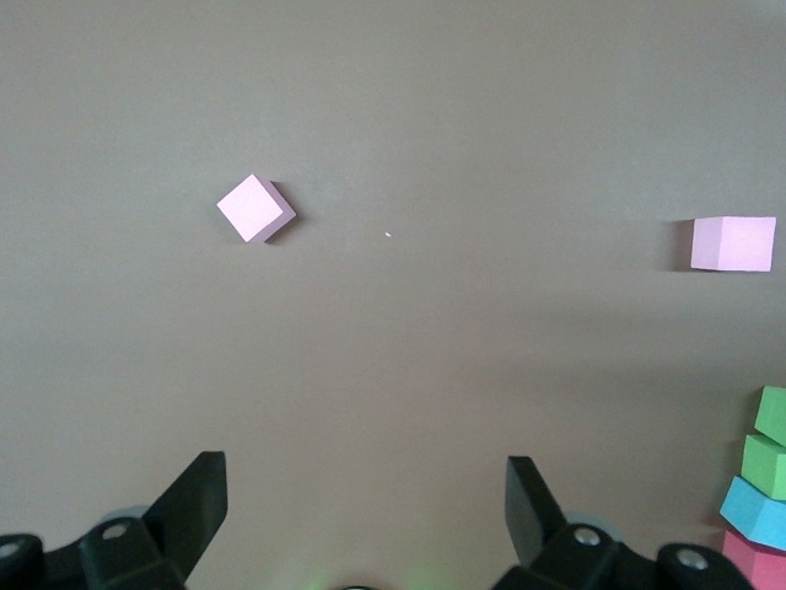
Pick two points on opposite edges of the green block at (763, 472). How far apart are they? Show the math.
Real size ≈ 7.2 cm
Opposite edges: (763, 435), (763, 493)
Size in the image = 493 − 435 = 58 px
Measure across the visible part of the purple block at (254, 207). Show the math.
Real size ≈ 7.2 cm
Opposite edges: (238, 186), (274, 232)
Size in the image = √((274 − 238)² + (232 − 186)²) = 58 px
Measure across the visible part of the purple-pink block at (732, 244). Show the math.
Real size ≈ 6.1 cm
Opposite edges: (732, 270), (734, 217)
Size in the image = √((734 − 732)² + (270 − 217)²) = 53 px
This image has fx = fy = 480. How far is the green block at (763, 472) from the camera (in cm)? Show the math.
Depth = focal length × real size / size in the image = 480 × 7.2 / 58 = 59.6 cm
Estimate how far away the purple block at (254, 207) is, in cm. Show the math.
Depth = focal length × real size / size in the image = 480 × 7.2 / 58 = 59.6 cm
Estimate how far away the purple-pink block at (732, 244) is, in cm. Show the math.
Depth = focal length × real size / size in the image = 480 × 6.1 / 53 = 55.2 cm
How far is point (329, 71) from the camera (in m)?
0.615
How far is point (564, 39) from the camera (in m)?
0.590
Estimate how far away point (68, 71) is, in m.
0.637
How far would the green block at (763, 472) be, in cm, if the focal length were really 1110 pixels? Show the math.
Depth = focal length × real size / size in the image = 1110 × 7.2 / 58 = 137.8 cm
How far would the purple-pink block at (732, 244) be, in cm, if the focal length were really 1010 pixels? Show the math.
Depth = focal length × real size / size in the image = 1010 × 6.1 / 53 = 116.2 cm
